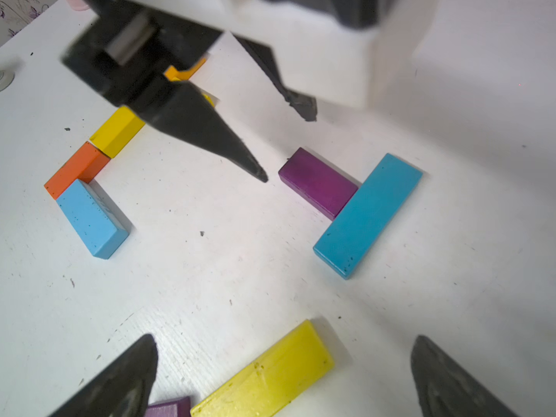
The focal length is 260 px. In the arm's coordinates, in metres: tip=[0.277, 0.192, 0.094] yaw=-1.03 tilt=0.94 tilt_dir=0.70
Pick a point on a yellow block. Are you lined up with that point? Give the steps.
Yellow block: pixel (266, 385)
Going straight down, the gripper lands at: (303, 345)
Offset right in the picture: about -0.024 m
Offset up in the picture: about -0.020 m
Picture right, in the arm's axes = (cos(yaw), sin(yaw)) = (cos(-1.03), sin(-1.03)) = (0.515, -0.857)
Picture up, in the arm's axes = (-sin(yaw), cos(yaw)) = (0.857, 0.515)
Move = offset right * picture right + offset up * picture up = -0.024 * (0.515, -0.857) + (-0.020) * (0.857, 0.515) = (-0.029, 0.010) m
New position = tip + move = (0.277, 0.192) + (-0.029, 0.010) = (0.248, 0.202) m
Length of the move = sqrt((-0.029)^2 + 0.010^2) = 0.031 m
Lined up (within 0.02 m)? 0.031 >= 0.02, so no
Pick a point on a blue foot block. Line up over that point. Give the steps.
Blue foot block: pixel (349, 237)
Going straight down, the gripper lands at: (303, 345)
Offset right in the picture: about 0.034 m
Offset up in the picture: about 0.063 m
Picture right, in the arm's axes = (cos(yaw), sin(yaw)) = (cos(-1.03), sin(-1.03)) = (0.515, -0.857)
Picture up, in the arm's axes = (-sin(yaw), cos(yaw)) = (0.857, 0.515)
Move = offset right * picture right + offset up * picture up = 0.034 * (0.515, -0.857) + 0.063 * (0.857, 0.515) = (0.072, 0.003) m
New position = tip + move = (0.277, 0.192) + (0.072, 0.003) = (0.349, 0.195) m
Length of the move = sqrt(0.072^2 + 0.003^2) = 0.072 m
Lined up already (within 0.02 m)? 0.072 >= 0.02, so no
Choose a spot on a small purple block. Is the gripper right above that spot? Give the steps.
Small purple block: pixel (315, 181)
Going straight down, the gripper lands at: (303, 345)
Offset right in the picture: about 0.013 m
Offset up in the picture: about 0.108 m
Picture right, in the arm's axes = (cos(yaw), sin(yaw)) = (cos(-1.03), sin(-1.03)) = (0.515, -0.857)
Picture up, in the arm's axes = (-sin(yaw), cos(yaw)) = (0.857, 0.515)
Move = offset right * picture right + offset up * picture up = 0.013 * (0.515, -0.857) + 0.108 * (0.857, 0.515) = (0.099, 0.044) m
New position = tip + move = (0.277, 0.192) + (0.099, 0.044) = (0.376, 0.236) m
Length of the move = sqrt(0.099^2 + 0.044^2) = 0.108 m
Lined up (within 0.02 m)? 0.108 >= 0.02, so no
